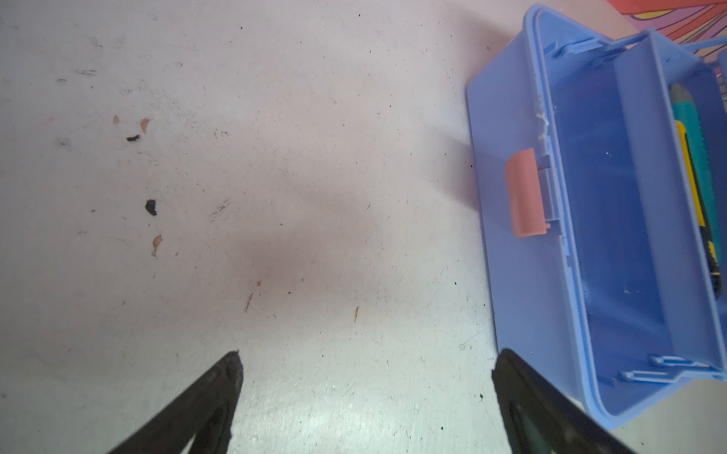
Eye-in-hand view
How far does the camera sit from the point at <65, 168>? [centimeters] Approximately 12.8 centimeters.
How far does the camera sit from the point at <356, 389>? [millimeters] About 167 millimeters from the camera.
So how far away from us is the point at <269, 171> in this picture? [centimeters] It's 16.5 centimeters away.
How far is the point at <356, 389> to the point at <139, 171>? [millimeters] Approximately 177 millimeters.
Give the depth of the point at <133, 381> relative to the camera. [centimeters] The camera is 12.6 centimeters from the point at <133, 381>.
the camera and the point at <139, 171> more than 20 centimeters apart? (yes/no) No
